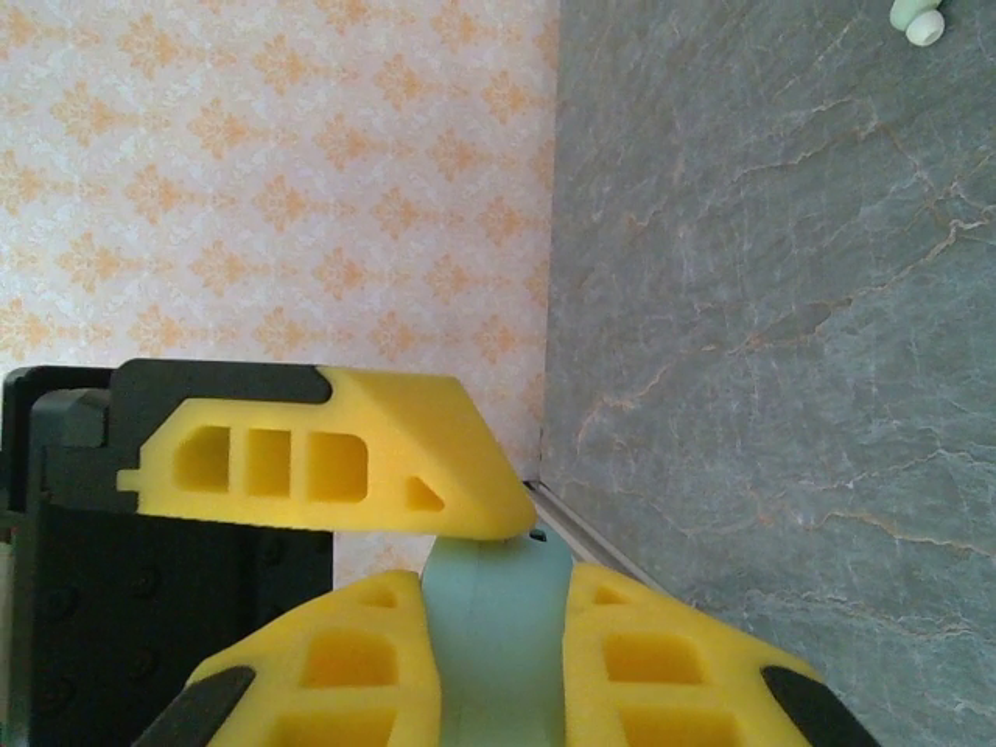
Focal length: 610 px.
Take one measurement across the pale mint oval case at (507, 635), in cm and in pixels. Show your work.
True size ~ 1.5 cm
Endpoints: (430, 635), (562, 635)
Apparent size = 562 - 430 = 132 px
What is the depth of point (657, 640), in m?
0.07
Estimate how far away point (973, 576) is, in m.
0.23
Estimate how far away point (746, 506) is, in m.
0.36
